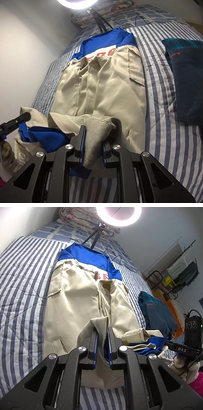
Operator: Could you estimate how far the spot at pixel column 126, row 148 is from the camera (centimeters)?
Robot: 7
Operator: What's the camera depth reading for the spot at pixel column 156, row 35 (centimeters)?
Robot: 28
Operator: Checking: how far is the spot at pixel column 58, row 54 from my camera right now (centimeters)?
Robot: 67
